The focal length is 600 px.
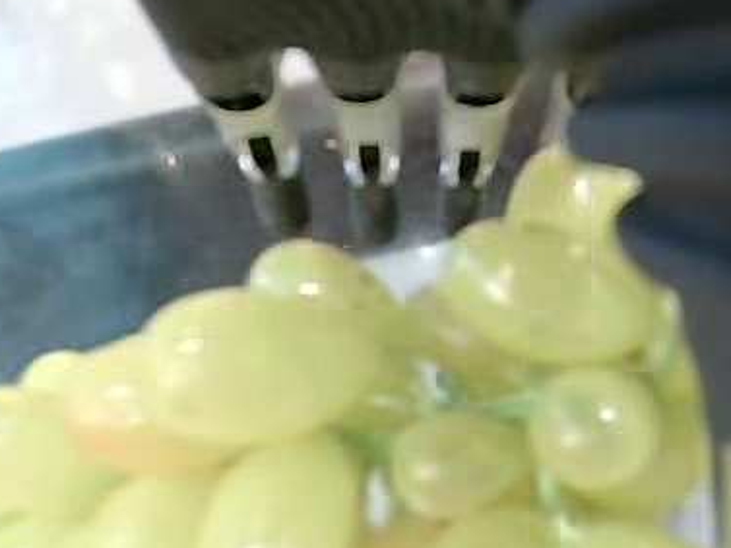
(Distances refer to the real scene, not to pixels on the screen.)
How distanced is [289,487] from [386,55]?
61 millimetres

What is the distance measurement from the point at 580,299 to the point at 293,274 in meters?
0.049

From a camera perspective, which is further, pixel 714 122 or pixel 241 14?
pixel 241 14

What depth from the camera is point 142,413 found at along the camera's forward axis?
9.3 centimetres

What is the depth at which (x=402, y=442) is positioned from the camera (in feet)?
0.312

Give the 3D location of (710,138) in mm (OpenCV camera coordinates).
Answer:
(26, -10, 47)

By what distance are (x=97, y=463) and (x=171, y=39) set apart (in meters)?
0.066

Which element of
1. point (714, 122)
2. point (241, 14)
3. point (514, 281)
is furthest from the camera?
point (514, 281)

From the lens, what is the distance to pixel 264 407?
88mm

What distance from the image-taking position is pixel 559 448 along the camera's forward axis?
3.48 inches

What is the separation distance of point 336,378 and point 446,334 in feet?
0.066

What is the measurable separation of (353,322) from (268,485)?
0.096 feet

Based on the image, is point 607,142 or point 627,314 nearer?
point 607,142

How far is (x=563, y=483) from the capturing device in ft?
0.302

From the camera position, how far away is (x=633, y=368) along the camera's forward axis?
0.092 m

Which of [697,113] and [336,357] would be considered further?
[336,357]

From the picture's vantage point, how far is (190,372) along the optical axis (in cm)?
8.8

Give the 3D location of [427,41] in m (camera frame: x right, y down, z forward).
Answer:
(0.008, -0.027, 0.079)

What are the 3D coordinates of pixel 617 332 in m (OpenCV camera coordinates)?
(0.039, 0.009, 0.092)

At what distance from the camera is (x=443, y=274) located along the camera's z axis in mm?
102

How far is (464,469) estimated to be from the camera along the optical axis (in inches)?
3.64

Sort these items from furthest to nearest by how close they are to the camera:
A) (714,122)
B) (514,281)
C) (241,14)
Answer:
(514,281) → (241,14) → (714,122)
